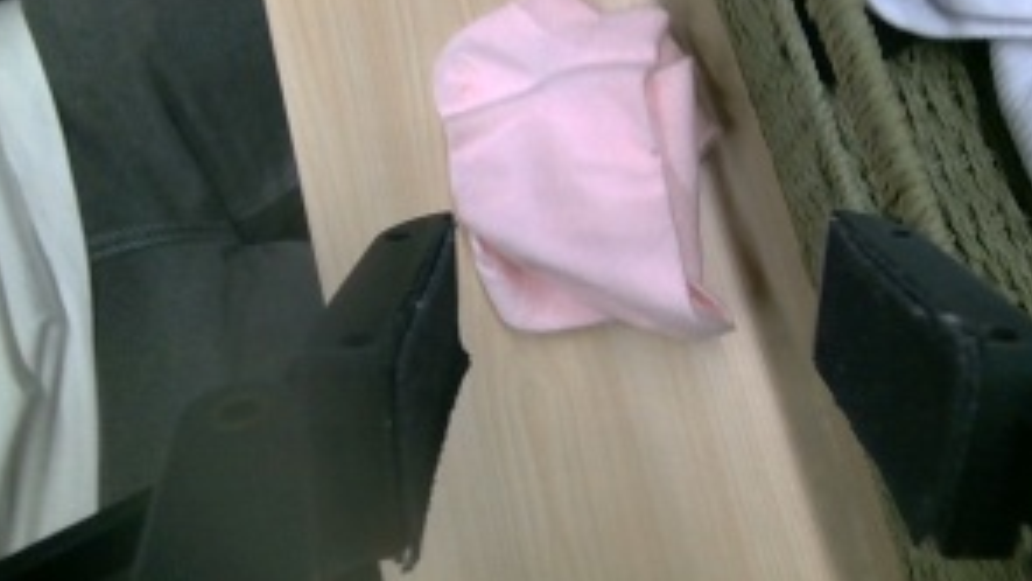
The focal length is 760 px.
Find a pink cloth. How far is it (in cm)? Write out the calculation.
Position in the image: (575, 124)
Endpoints: (452, 186), (704, 144)
Size in the image = sqrt((704 - 452)**2 + (186 - 144)**2) = 255 px
Physical size ~ 9.3 cm
Depth = focal length * physical size / size in the image = 760 * 9.3 / 255 = 27.7 cm
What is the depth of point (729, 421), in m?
0.282
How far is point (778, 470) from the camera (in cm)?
27.8
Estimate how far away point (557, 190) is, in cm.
27.8
